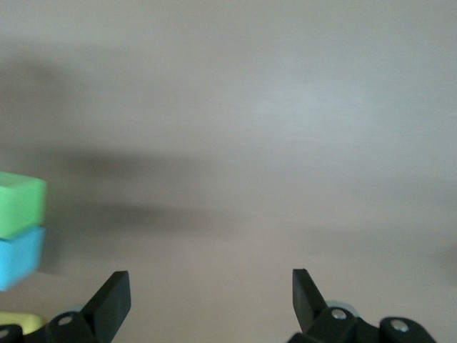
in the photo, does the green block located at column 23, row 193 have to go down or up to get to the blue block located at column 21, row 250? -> Down
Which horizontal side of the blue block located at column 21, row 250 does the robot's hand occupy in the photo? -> Right
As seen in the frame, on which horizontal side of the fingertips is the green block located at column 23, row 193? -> Left
